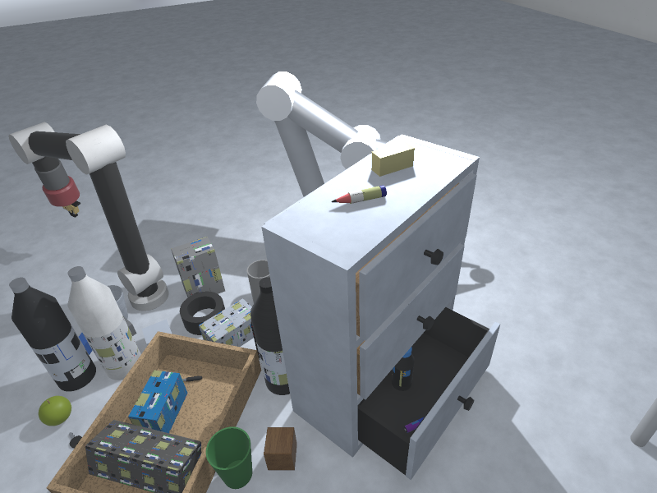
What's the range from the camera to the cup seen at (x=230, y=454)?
92.1 centimetres

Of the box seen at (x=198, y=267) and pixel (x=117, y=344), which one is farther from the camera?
the box seen at (x=198, y=267)

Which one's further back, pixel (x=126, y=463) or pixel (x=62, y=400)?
pixel (x=62, y=400)

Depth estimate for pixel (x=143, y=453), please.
86.9 centimetres

